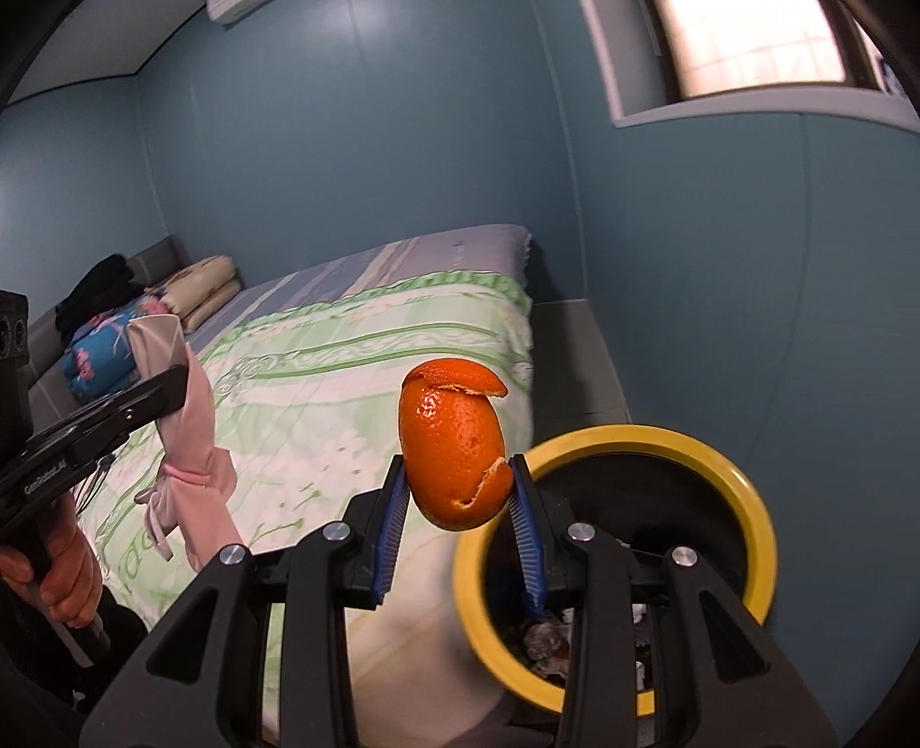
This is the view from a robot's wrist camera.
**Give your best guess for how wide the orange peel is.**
34 mm

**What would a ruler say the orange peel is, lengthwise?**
59 mm

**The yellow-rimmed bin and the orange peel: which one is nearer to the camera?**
the orange peel

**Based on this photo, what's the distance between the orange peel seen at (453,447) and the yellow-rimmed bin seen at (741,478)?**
296 mm

